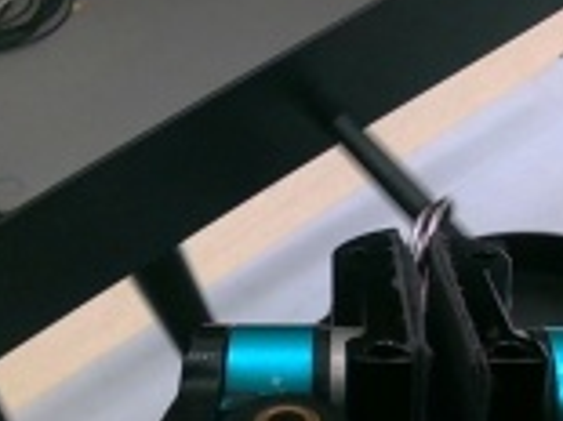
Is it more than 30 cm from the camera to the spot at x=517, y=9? no
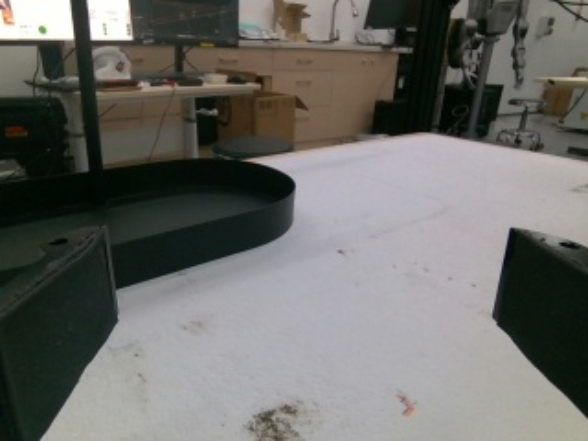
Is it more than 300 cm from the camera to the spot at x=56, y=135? no
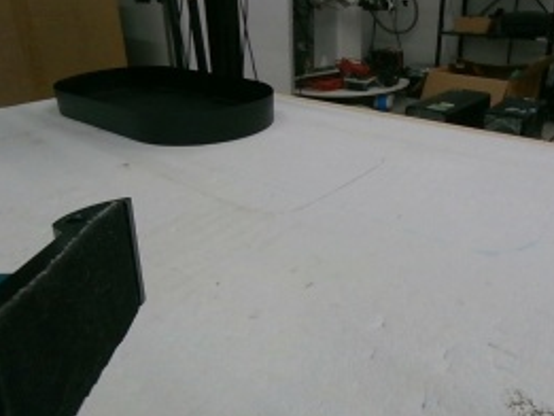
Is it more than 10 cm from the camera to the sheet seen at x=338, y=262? yes
